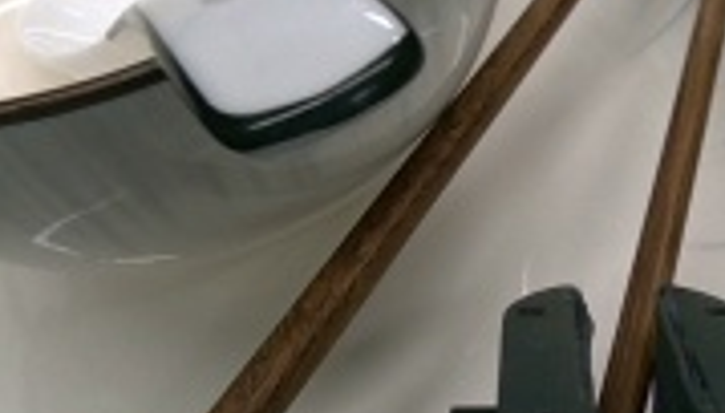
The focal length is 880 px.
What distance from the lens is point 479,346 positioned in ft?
0.466

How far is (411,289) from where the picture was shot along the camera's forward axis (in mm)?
151

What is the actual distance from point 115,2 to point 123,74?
77 millimetres

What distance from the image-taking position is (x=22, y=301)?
167 millimetres

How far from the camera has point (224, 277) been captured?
16.1 cm

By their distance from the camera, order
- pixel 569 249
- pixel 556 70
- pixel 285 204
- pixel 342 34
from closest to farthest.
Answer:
1. pixel 342 34
2. pixel 285 204
3. pixel 569 249
4. pixel 556 70

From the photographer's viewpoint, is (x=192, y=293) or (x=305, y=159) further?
(x=192, y=293)

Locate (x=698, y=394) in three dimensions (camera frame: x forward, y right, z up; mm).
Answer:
(74, 30, -17)

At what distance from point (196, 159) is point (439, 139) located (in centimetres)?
4.0

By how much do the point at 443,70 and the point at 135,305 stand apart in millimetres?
73

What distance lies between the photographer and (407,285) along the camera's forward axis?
0.151 m

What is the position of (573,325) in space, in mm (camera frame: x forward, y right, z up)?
(90, 22, -12)

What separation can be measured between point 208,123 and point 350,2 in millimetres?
15

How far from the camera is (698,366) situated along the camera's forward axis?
0.254 feet

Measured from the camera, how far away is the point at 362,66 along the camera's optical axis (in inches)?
2.68

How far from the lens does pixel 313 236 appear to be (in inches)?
6.33

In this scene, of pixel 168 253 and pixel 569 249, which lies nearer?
pixel 168 253

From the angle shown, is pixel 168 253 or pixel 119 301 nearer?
pixel 168 253

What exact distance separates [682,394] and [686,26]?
0.339 ft

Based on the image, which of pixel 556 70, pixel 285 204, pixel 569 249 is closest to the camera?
pixel 285 204

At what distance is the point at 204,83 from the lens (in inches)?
2.83

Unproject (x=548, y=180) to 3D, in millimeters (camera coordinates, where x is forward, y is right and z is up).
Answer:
(157, 34, 5)
